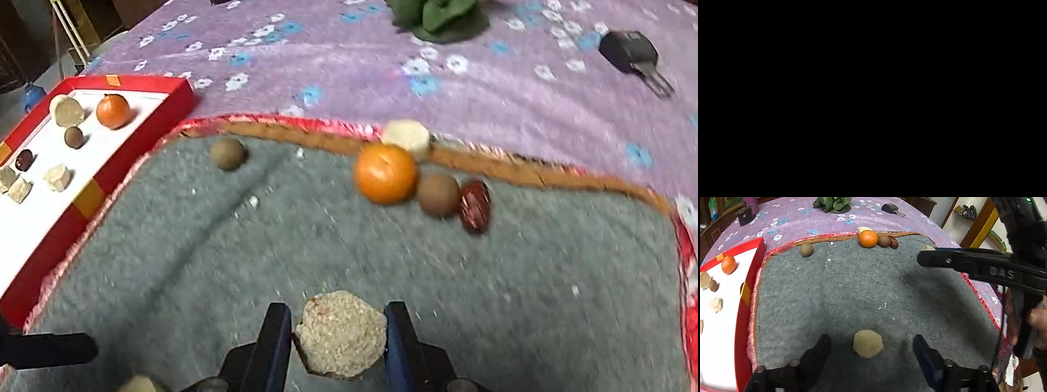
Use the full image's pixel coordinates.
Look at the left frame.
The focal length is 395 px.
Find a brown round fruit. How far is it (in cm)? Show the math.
Pixel: (438, 196)
Edge pixels: (438, 171), (438, 218)
Apparent size = 218 − 171 = 47 px
True size ≈ 2.4 cm
Distance from the camera = focal length × true size ÷ apparent size = 395 × 2.4 ÷ 47 = 20.2 cm
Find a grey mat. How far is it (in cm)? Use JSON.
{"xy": [530, 338], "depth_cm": 16.3}
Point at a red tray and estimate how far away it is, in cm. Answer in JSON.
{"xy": [126, 166], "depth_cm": 28.0}
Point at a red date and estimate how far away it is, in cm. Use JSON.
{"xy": [476, 206], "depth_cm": 19.3}
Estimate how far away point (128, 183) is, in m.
0.273
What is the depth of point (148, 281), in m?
0.220
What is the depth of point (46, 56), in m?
2.863
